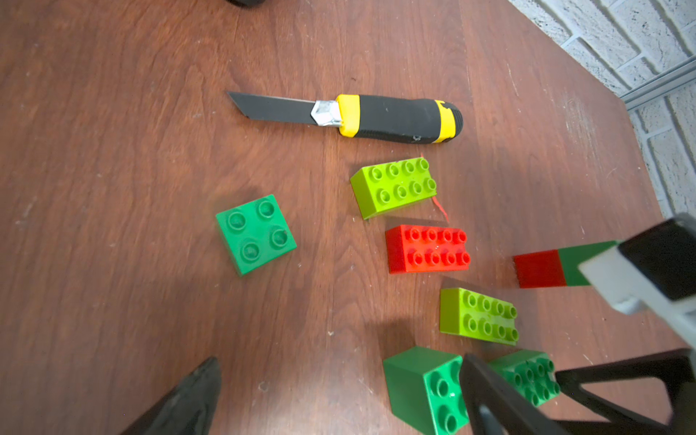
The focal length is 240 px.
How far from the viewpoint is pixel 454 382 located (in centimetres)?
13.5

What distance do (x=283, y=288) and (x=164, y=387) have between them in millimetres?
67

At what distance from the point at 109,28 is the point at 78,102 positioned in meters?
0.048

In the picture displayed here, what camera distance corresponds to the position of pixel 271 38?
18.3 cm

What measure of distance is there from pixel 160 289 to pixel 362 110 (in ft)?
0.545

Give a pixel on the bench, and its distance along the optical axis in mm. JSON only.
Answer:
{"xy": [112, 150], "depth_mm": 125}

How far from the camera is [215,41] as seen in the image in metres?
0.163

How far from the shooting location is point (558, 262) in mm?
216

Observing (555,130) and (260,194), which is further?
(555,130)

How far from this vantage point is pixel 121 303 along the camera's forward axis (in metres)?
0.113

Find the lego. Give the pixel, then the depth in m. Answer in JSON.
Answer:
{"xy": [427, 248], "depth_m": 0.178}

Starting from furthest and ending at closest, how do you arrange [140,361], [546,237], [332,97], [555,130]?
[555,130], [546,237], [332,97], [140,361]

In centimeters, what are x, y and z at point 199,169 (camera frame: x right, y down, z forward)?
(-8.2, -2.9, 14.0)

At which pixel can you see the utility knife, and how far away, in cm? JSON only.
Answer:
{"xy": [395, 119], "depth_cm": 19.9}

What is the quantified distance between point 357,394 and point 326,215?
10.7 cm

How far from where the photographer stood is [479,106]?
0.959 ft

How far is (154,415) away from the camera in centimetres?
6.6

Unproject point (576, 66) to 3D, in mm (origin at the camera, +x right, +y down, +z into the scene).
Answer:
(471, -298, 491)

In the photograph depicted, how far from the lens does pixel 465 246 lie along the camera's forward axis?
0.225 meters

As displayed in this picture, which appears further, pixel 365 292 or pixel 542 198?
pixel 542 198
